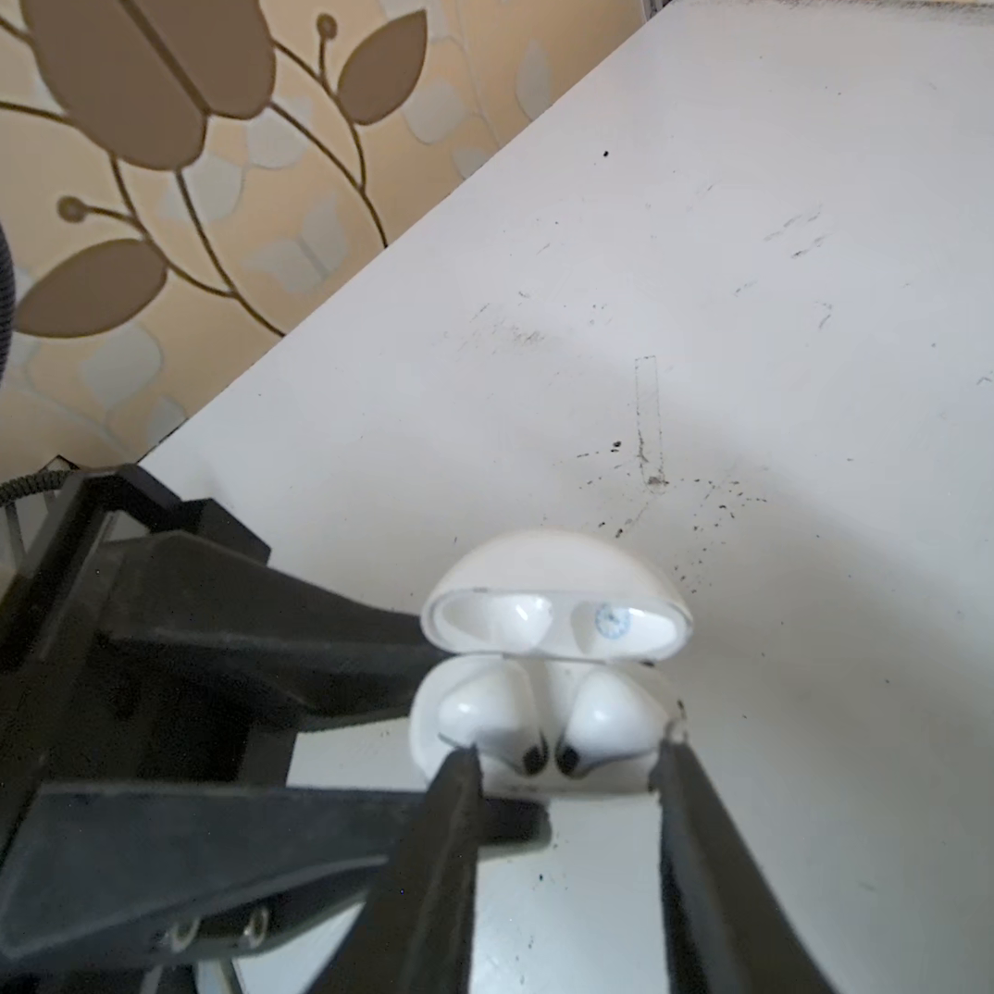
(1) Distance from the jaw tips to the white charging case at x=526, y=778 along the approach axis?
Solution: 0.5 centimeters.
